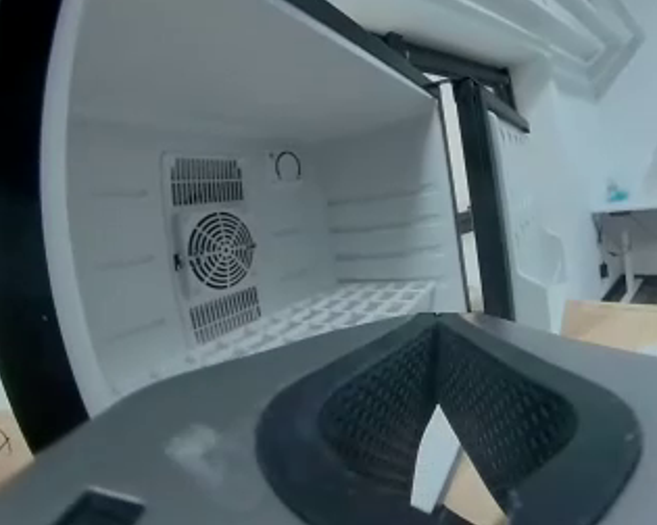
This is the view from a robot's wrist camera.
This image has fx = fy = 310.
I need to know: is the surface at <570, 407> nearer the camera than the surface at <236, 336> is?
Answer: yes
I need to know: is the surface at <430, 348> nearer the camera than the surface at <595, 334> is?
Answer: yes
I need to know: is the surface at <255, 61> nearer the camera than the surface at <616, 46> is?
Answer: yes
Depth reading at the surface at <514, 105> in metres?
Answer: Estimated at 1.506 meters.
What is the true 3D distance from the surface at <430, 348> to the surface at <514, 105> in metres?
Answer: Straight line: 2.002 meters.
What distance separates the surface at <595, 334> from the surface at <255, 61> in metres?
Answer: That's roughly 0.730 meters.
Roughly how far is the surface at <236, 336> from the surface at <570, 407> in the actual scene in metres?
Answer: approx 0.345 meters
